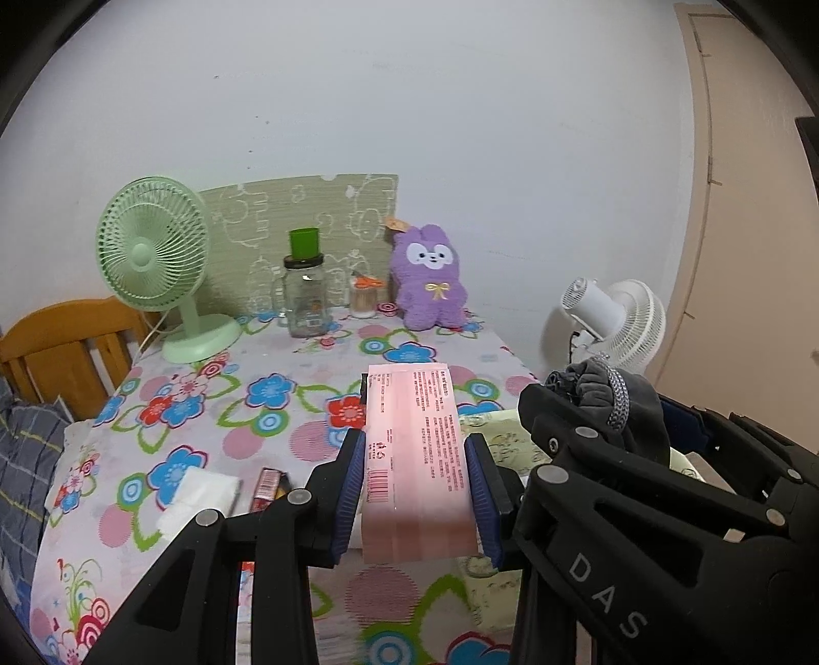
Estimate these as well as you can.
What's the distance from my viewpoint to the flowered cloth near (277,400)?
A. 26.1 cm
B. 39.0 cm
B
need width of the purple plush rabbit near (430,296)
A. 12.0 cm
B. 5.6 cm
A
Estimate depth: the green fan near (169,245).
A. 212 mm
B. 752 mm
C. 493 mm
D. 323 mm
D
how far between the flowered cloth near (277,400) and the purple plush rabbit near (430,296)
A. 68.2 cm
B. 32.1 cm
B
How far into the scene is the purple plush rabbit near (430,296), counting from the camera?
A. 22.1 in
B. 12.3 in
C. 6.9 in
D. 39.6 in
A
